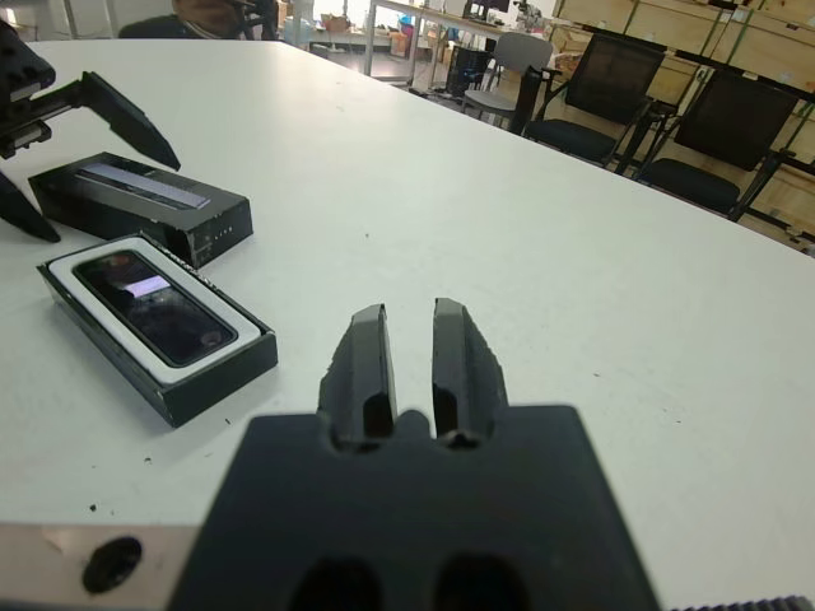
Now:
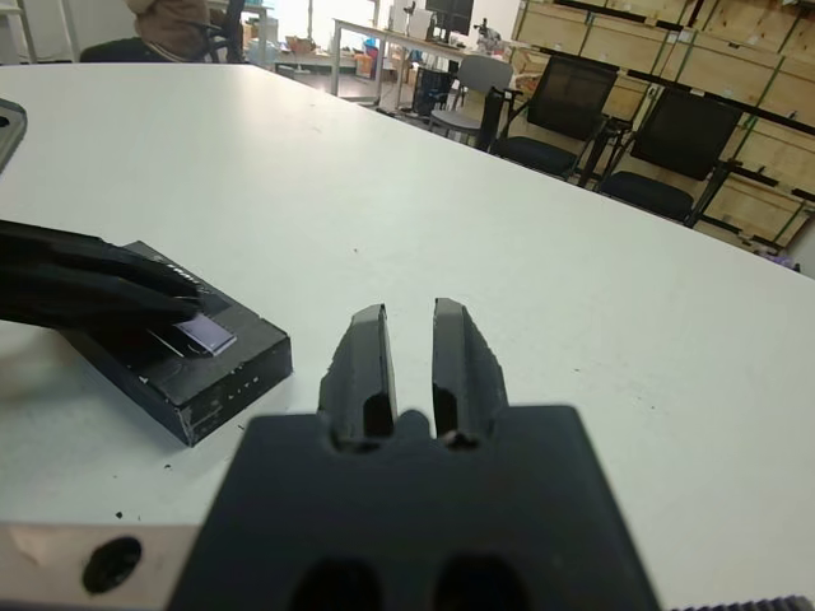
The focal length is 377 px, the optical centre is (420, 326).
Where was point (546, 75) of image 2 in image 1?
[588, 54]
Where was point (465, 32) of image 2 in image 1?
[504, 9]
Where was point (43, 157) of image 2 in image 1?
[65, 132]
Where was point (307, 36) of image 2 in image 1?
[342, 13]
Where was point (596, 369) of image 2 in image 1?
[618, 374]
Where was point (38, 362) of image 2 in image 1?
[33, 340]
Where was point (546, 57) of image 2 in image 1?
[589, 36]
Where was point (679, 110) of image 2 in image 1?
[729, 94]
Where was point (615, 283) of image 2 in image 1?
[647, 279]
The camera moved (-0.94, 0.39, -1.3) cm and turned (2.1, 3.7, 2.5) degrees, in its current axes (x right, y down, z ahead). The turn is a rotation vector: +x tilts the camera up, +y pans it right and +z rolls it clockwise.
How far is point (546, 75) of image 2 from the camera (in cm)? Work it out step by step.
Match in image 1: (588, 54)
Lens distortion: small
Without the rotation = (588, 54) rotated by (-2.1, -3.7, -2.5) degrees = (545, 75)
Shift in x = 545 - 546 = -1 px, too small to triangulate
Estimated depth ~ 201.0 cm
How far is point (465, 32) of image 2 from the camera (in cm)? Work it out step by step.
Match in image 1: (504, 9)
Lens distortion: small
Without the rotation = (504, 9) rotated by (-2.1, -3.7, -2.5) degrees = (464, 32)
Shift in x = 464 - 465 = -1 px, too small to triangulate
Estimated depth ~ 273.9 cm
